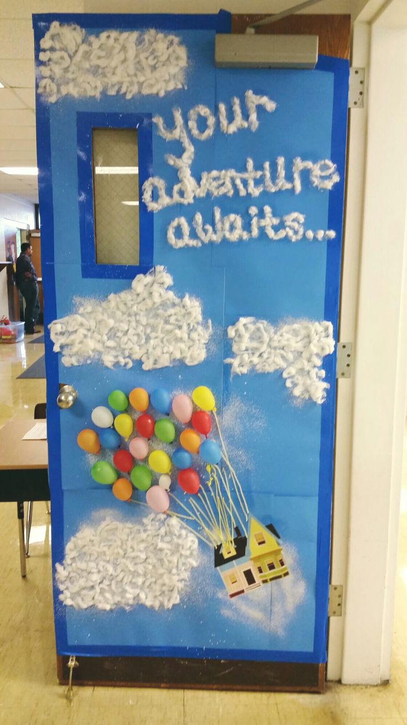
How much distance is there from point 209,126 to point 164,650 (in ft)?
6.34

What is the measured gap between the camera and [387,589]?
211cm

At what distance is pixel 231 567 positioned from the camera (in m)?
2.07

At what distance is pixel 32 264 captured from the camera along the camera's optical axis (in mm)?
10844

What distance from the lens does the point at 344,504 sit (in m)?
2.08

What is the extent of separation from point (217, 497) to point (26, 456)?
0.89 meters

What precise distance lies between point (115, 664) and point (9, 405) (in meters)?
3.93

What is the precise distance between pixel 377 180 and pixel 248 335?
69 centimetres

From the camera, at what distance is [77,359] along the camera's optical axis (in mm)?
1974

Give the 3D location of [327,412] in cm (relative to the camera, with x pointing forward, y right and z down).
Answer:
(199, 45, 18)

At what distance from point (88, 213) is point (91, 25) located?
60cm

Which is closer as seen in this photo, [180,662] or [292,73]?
[292,73]

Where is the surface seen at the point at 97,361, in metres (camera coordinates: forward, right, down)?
(1.98, -0.38, 0.00)

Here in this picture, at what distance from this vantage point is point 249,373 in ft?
6.44

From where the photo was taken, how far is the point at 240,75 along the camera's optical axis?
1.80m

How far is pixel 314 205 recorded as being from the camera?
1.87 metres

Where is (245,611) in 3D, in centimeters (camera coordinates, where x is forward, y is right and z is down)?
(209, 16, 95)

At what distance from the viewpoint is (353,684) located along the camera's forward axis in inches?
85.0

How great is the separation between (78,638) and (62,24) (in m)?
2.20
